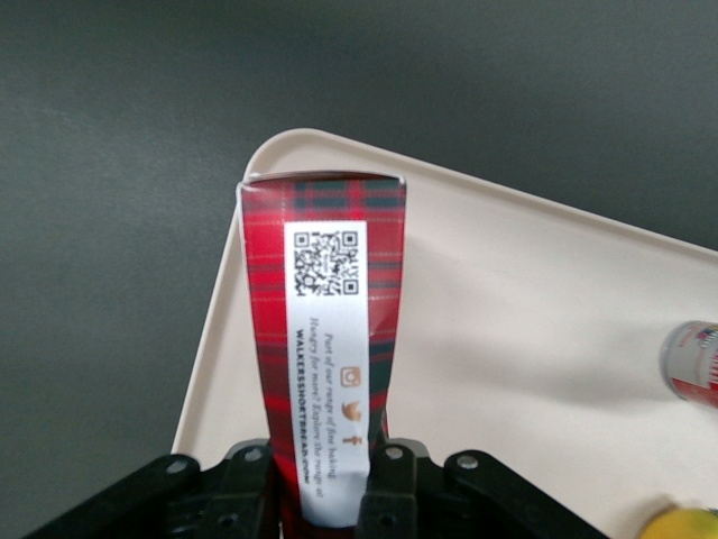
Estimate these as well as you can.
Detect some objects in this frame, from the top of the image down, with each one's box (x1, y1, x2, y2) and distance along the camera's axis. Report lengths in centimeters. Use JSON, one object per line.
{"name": "white tray", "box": [173, 129, 718, 539], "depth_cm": 27.0}
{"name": "red and white can", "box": [661, 321, 718, 408], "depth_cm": 26.6}

